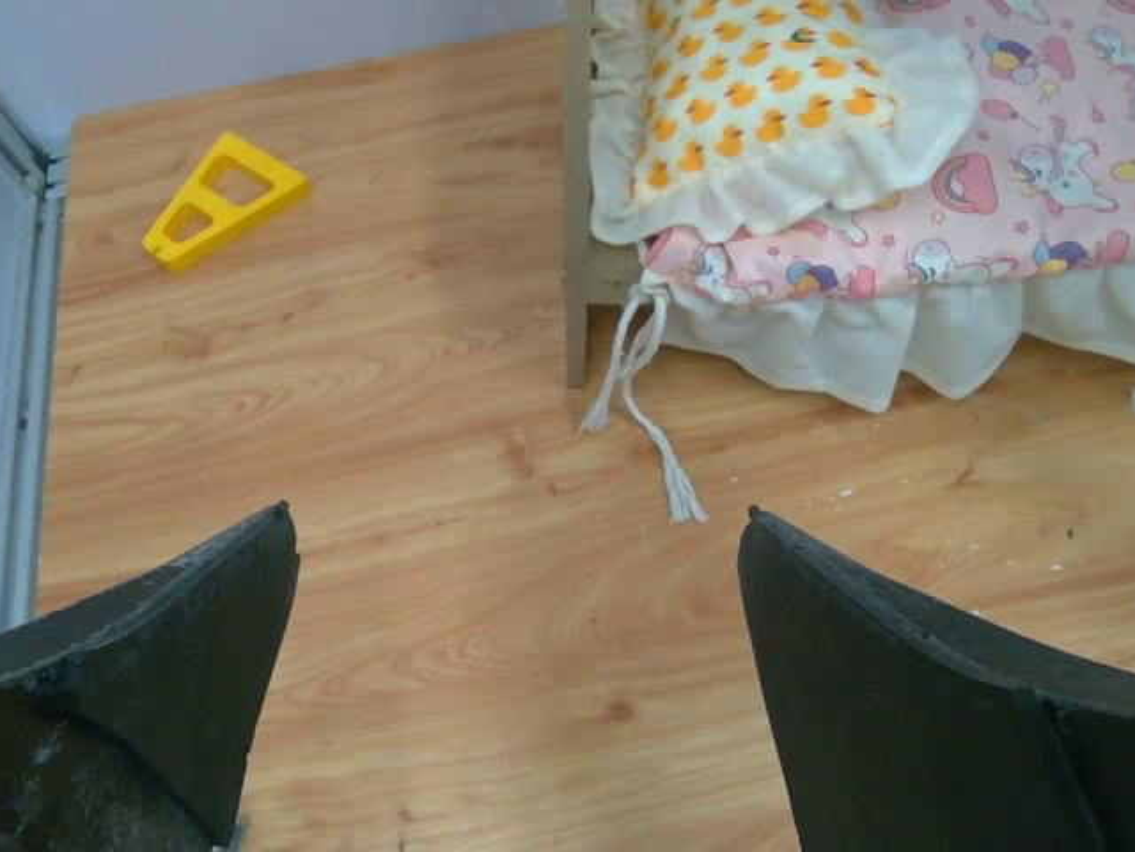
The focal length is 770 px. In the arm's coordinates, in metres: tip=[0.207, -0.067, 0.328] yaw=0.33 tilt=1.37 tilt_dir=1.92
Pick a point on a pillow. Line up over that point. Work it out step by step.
Pillow: pixel (806, 105)
Where the gripper would land: (564, 725)
Gap right in the picture ~ 0.128 m
Gap up in the picture ~ 0.264 m
Picture right, in the arm's axes = (cos(yaw), sin(yaw)) = (cos(0.33), sin(0.33)) = (0.946, 0.324)
Picture up, in the arm's axes = (-sin(yaw), cos(yaw)) = (-0.324, 0.946)
Move = gap right * picture right + gap up * picture up = 0.128 * (0.946, 0.324) + 0.264 * (-0.324, 0.946) = (0.036, 0.291) m
Goal = tip + move = (0.207, -0.067) + (0.036, 0.291) = (0.243, 0.224) m
Distance to move = sqrt(0.036**2 + 0.291**2) = 0.293 m
Lined up before the move (within 0.02 m)? 0.293 >= 0.02, so no
